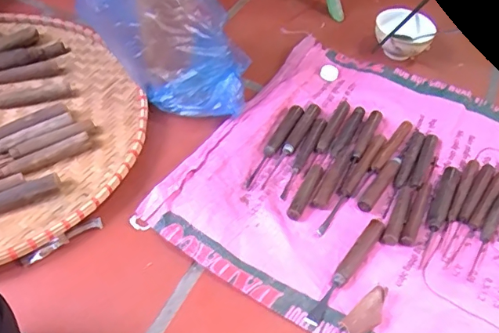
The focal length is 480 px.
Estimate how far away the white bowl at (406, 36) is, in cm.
89.3
